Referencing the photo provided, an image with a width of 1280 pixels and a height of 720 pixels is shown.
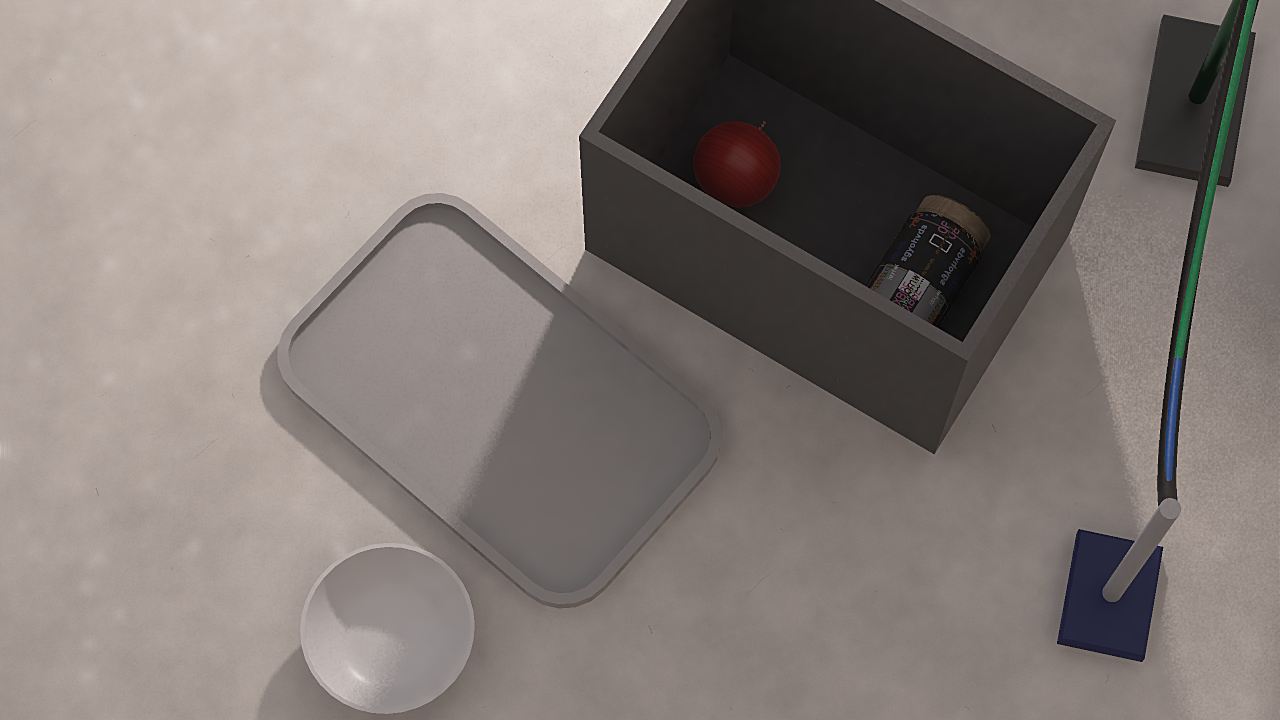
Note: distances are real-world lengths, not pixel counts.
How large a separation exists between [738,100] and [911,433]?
29.3cm

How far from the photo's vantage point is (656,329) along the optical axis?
2068 mm

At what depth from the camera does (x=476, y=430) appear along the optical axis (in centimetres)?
204.1

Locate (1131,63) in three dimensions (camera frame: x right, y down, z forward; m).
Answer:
(0.374, -0.226, 2.134)

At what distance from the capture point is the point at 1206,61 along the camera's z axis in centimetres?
204.4

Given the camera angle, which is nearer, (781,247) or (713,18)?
(781,247)

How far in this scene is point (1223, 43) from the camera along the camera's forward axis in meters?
2.004

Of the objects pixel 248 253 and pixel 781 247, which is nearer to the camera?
pixel 781 247

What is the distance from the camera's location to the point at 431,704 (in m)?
1.982

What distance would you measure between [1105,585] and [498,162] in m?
0.548

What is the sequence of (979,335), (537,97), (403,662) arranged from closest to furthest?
(979,335)
(403,662)
(537,97)

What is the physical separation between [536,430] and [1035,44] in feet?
1.596

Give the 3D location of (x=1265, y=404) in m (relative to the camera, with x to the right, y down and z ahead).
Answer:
(0.457, 0.033, 2.050)

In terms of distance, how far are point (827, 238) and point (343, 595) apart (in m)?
0.445

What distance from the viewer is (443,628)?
6.534 ft

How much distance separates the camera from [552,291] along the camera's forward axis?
2074 mm

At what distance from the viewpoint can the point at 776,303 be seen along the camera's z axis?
1947 millimetres

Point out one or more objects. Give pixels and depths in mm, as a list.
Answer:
- bowl (387, 628): 1995 mm
- jar (931, 258): 2017 mm
